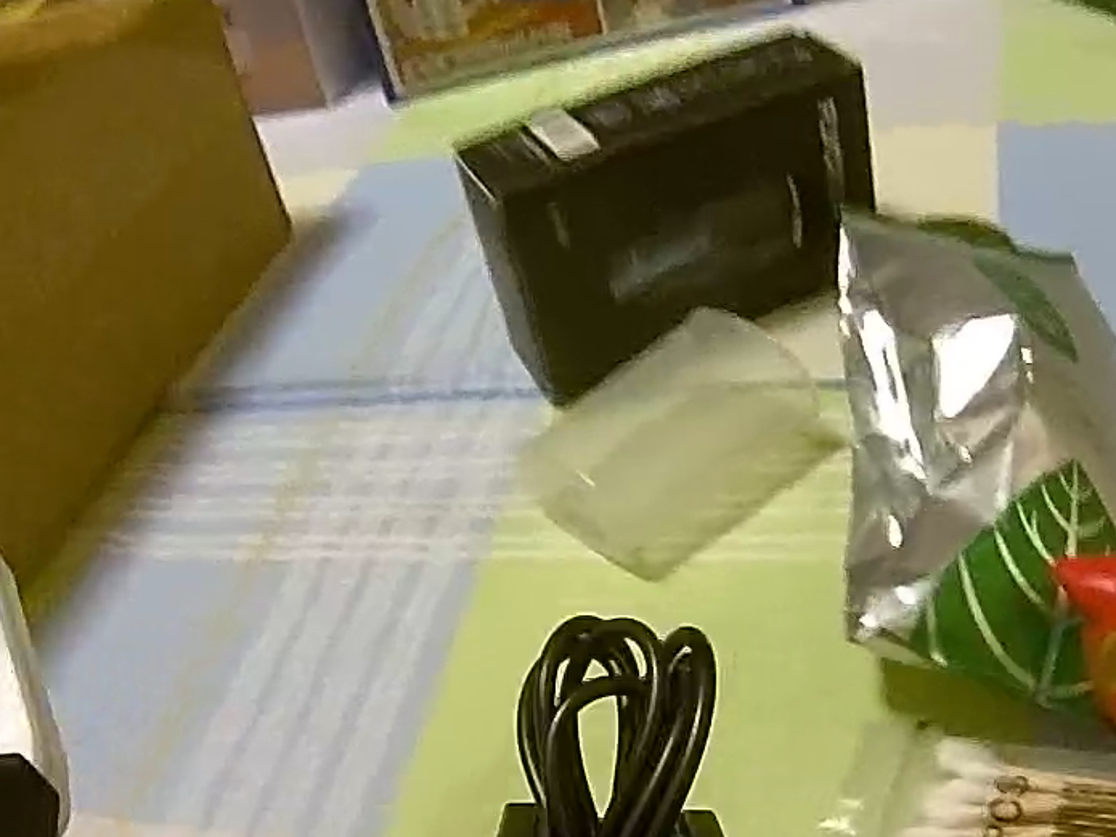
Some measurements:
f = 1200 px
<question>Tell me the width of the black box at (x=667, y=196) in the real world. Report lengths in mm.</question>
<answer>80 millimetres</answer>
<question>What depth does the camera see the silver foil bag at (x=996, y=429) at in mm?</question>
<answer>278 millimetres</answer>
